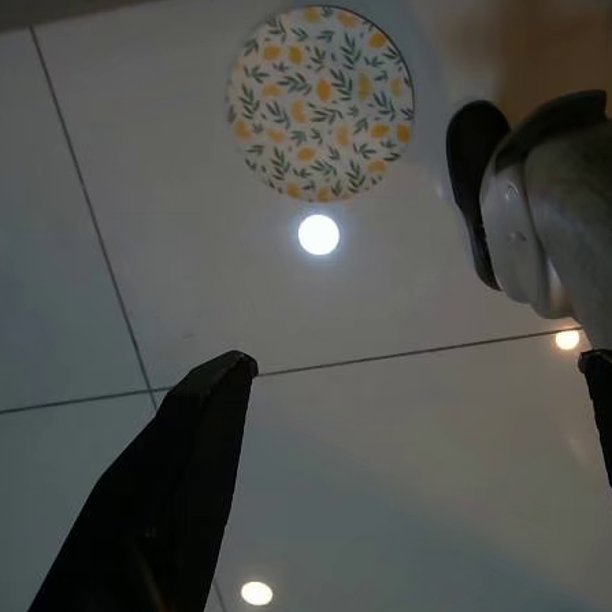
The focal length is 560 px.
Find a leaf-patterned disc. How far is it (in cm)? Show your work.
Pixel: (322, 102)
Endpoints: (282, 13), (360, 192)
Apparent size = √((360 - 282)² + (192 - 13)²) = 195 px
True size ≈ 19.6 cm
Depth = focal length × true size / apparent size = 560 × 19.6 / 195 = 56.3 cm
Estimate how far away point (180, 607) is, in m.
0.071
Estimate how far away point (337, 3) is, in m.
0.558
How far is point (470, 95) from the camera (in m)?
0.584
